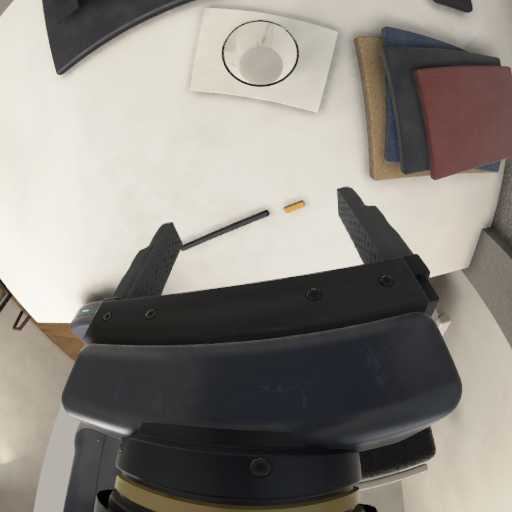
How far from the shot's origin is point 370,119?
10.53 inches

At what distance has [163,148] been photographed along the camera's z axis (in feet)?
1.051

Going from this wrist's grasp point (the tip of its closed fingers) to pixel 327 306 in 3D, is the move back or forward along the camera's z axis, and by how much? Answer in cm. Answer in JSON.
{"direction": "back", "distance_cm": 9.7}

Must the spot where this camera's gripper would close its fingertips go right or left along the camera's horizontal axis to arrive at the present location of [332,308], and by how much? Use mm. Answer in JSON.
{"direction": "right", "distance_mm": 20}

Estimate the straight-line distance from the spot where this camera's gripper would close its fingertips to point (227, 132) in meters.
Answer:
0.219

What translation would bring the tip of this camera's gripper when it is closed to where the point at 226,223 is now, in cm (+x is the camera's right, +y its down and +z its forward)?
(-4.9, -3.0, 24.7)

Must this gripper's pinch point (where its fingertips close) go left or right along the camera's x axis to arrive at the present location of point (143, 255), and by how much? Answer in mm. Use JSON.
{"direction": "left", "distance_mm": 63}

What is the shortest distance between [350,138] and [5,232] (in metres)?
0.878

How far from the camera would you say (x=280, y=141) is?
31.5cm

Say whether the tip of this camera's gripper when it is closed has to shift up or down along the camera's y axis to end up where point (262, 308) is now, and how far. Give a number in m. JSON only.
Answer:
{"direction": "down", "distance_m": 0.040}

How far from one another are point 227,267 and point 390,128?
0.370 meters

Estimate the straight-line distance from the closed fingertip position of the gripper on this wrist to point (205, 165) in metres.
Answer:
0.229

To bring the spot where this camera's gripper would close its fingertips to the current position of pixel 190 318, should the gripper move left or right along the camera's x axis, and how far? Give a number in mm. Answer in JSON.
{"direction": "left", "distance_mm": 17}

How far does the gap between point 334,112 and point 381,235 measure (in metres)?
0.278

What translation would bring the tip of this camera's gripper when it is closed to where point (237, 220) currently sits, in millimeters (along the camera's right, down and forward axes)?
(-30, -34, 243)

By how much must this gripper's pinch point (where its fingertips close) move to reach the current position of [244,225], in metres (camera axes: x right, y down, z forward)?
(-0.018, -0.026, 0.249)

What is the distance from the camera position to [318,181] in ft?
1.149

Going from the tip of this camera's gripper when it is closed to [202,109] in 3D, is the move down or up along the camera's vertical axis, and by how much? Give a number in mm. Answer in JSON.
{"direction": "up", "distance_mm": 181}

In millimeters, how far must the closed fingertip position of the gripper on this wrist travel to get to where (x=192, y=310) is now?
98

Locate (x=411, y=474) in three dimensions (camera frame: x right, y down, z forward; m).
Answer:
(0.659, 0.926, 0.543)
